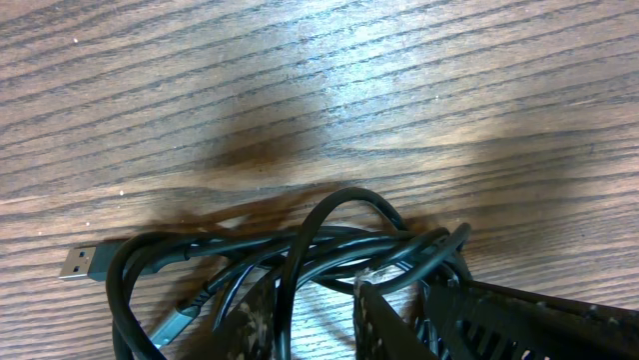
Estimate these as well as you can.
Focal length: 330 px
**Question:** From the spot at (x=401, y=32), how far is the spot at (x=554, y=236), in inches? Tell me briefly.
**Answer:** Roughly 4.8 inches in a straight line.

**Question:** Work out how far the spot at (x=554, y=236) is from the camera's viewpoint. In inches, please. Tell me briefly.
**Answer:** Approximately 6.1 inches.

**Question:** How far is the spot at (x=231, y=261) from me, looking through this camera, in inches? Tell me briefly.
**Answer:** Maybe 5.5 inches.

